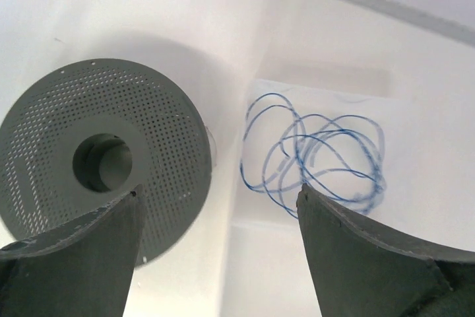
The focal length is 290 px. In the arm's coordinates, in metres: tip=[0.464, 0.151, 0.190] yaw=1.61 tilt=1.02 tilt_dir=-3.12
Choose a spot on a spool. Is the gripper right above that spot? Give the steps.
Spool: at (101, 158)
Where the gripper would land: (219, 193)
Offset right in the picture ≈ -0.121 m
Offset up in the picture ≈ 0.035 m
Picture right, in the arm's axes = (cos(yaw), sin(yaw)) = (cos(1.61), sin(1.61)) = (-0.039, 0.999)
Picture up, in the arm's axes = (-sin(yaw), cos(yaw)) = (-0.999, -0.039)
Move = offset right × picture right + offset up × picture up = -0.121 × (-0.039, 0.999) + 0.035 × (-0.999, -0.039) = (-0.030, -0.122) m
Goal = tip + move = (0.464, 0.151) + (-0.030, -0.122) = (0.434, 0.029) m
Distance to move = √((-0.030)² + (-0.122)²) = 0.126 m
Lined up (within 0.02 m)? 0.126 ≥ 0.02, so no
